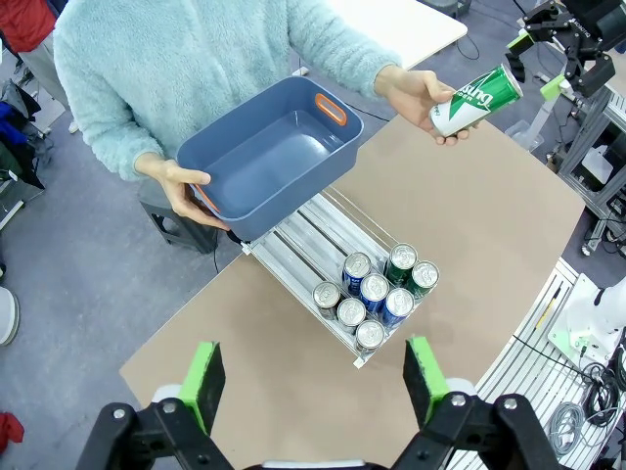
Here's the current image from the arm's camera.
**Check whether the distance from the camera to the spot at (272, 342) exceeds 300 mm.
[A] No [B] Yes**
[B] Yes

**What's the z-distance of the spot at (270, 217) from the camera?
[A] 1594 mm [B] 2714 mm [C] 550 mm [D] 936 mm**
[C] 550 mm

**Any idea how far the spot at (179, 304) is from the spot at (64, 437)?
[A] 2335 mm [B] 4947 mm [C] 1102 mm [D] 520 mm**
[C] 1102 mm

**Depth reading at the spot at (579, 24)?
[A] 272 mm [B] 404 mm**
[A] 272 mm

**Give the 3D distance separating the spot at (270, 217) and the spot at (579, 24).
[A] 521 mm [B] 305 mm**
[A] 521 mm

**Which is closer to where the photo was taken from, the spot at (179, 304) or the spot at (296, 138)?
[A] the spot at (179, 304) [B] the spot at (296, 138)**
[B] the spot at (296, 138)

